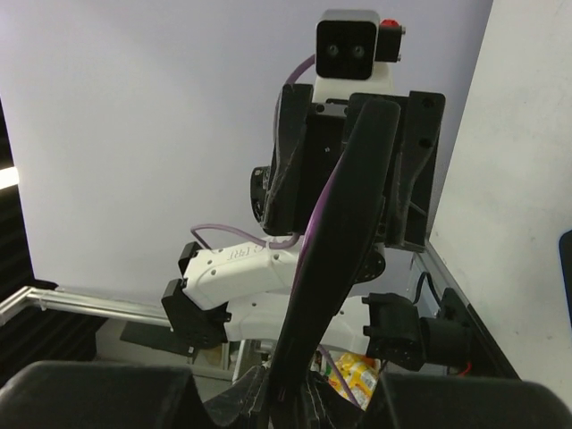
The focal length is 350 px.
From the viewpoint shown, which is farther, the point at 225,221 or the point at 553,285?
the point at 225,221

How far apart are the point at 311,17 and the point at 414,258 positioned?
1.474ft

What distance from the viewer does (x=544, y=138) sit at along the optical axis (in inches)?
13.79

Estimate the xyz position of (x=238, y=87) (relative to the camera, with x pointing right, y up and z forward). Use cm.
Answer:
(-7.5, 20.7, 57.5)

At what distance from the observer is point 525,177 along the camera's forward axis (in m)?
0.372

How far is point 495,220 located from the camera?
419 mm

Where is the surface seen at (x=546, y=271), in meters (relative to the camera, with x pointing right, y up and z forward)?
(0.247, -0.055, 0.328)

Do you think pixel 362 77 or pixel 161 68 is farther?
pixel 161 68

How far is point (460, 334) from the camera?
418mm

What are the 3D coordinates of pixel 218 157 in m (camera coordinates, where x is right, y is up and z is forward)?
(-0.116, 0.098, 0.622)

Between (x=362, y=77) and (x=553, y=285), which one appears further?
(x=553, y=285)

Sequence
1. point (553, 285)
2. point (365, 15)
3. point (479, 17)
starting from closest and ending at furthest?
point (365, 15) → point (553, 285) → point (479, 17)

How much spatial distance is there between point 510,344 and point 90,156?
69.5cm

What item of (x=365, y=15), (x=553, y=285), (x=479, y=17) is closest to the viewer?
(x=365, y=15)

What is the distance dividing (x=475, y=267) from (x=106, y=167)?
2.048ft

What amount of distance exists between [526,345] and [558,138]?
0.202 metres

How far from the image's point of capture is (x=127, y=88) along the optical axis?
1.944 ft

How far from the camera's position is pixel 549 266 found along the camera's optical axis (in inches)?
12.78

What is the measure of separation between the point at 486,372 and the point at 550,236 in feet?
0.544

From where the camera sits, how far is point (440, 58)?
1.750 feet

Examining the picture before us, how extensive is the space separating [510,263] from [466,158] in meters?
0.187

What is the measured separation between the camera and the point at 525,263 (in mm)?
357

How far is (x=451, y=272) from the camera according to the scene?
1.691 feet
